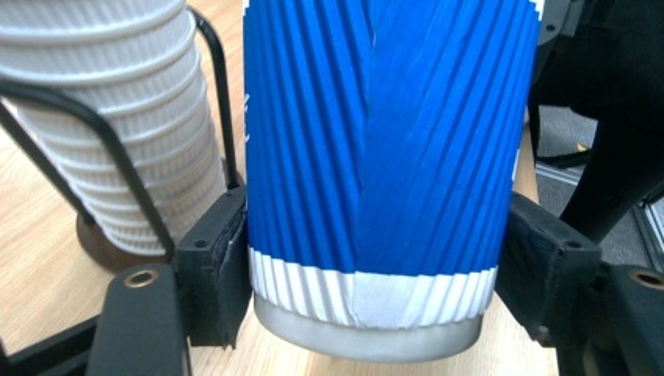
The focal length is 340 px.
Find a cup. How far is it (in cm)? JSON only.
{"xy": [389, 82], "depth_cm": 5.3}
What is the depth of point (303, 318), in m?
0.07
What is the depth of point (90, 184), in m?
0.16
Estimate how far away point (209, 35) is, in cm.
16.0
